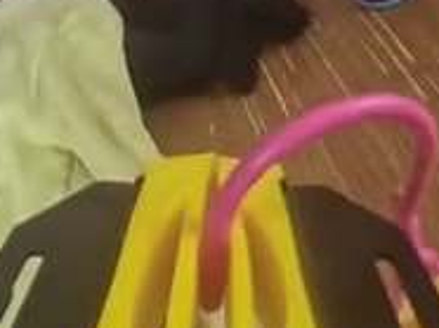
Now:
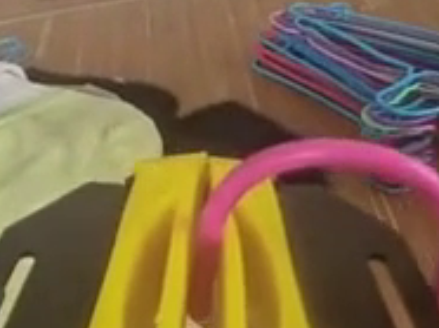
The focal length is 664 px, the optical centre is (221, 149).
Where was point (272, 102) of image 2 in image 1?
out of view
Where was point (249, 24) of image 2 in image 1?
out of view
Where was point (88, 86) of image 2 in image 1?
out of view
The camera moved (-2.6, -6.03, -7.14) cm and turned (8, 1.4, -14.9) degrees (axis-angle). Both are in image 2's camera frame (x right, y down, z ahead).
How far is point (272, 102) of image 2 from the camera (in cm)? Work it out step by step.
Same point in image 1: out of view, so can't triangulate
Estimated depth ≈ 94.2 cm
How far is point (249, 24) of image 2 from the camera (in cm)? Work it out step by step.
Same point in image 1: out of view, so can't triangulate
Estimated depth ≈ 114.6 cm
